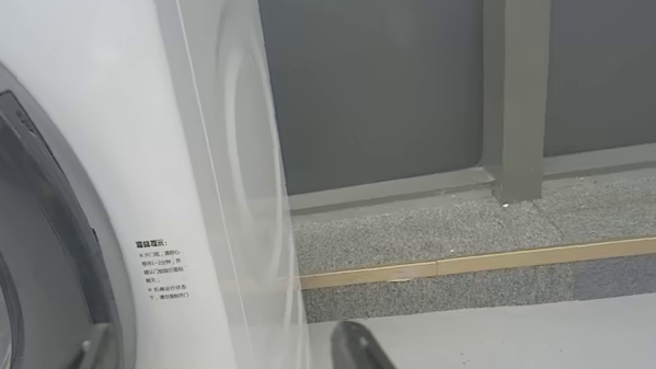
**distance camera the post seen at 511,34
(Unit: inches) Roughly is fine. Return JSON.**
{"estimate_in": 50}

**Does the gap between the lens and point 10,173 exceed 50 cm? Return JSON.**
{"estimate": false}

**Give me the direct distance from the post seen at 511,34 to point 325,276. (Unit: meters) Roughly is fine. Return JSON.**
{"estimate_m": 0.62}

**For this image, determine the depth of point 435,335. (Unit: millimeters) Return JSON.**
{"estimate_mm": 1083}

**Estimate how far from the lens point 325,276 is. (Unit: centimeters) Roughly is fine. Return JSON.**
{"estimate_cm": 113}

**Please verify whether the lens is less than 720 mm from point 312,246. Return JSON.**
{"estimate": false}

